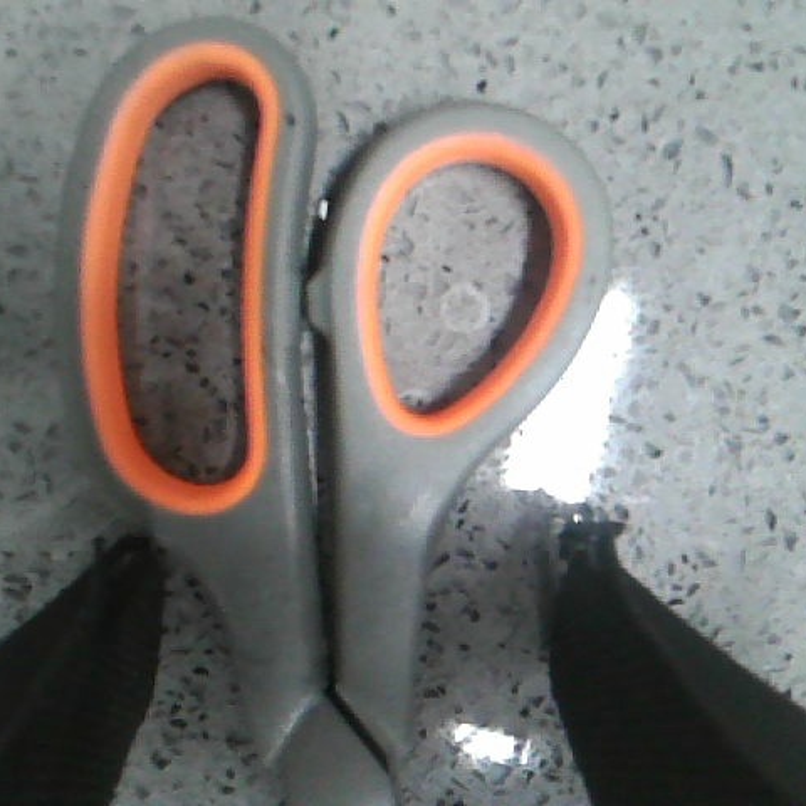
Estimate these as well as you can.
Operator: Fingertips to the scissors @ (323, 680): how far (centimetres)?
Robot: Straight-line range from the fingertips to the scissors @ (323, 680): 1.3 centimetres.
